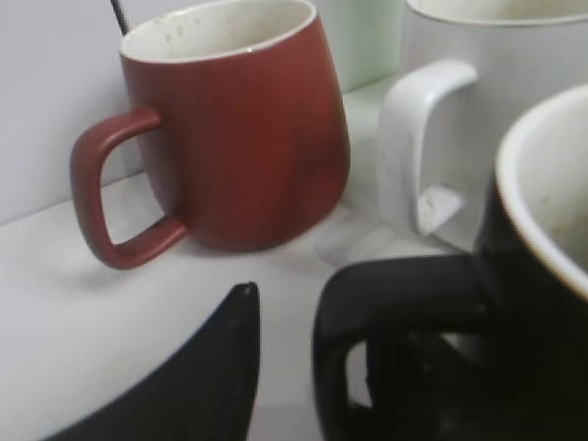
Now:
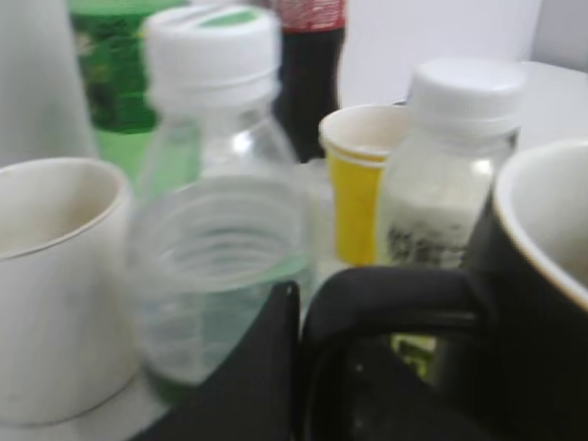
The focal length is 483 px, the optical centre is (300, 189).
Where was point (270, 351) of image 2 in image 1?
on the gripper
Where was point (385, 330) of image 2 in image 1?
on the gripper
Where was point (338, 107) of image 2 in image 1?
out of view
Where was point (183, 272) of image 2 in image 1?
out of view
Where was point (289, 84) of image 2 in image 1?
out of view
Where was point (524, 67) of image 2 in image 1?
out of view
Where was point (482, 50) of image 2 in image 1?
out of view
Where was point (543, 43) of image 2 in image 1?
out of view
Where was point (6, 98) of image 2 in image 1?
out of view
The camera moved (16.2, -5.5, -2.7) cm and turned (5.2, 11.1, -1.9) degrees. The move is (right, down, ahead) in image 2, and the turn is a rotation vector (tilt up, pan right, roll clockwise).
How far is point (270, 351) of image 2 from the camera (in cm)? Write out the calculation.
Same point in image 1: it moves with the camera, so can't triangulate
Depth by eye ~ 8.5 cm
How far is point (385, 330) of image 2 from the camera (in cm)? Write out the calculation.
Same point in image 1: it moves with the camera, so can't triangulate
Depth by eye ~ 8.0 cm
